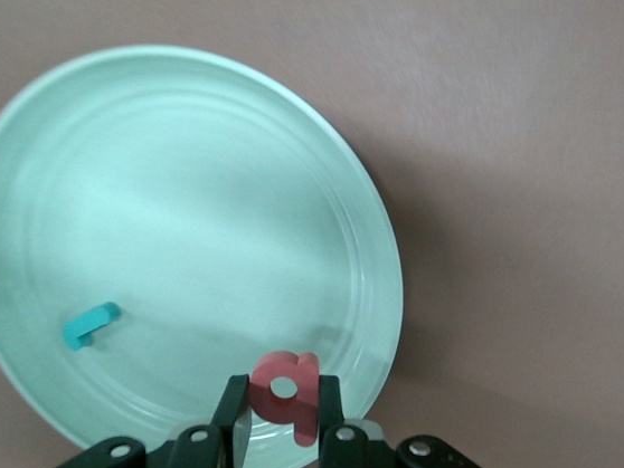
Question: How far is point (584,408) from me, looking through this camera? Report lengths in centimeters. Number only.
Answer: 19.6

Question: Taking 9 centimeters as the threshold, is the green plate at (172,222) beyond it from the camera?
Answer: yes

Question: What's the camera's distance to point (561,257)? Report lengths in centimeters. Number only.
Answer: 18.1

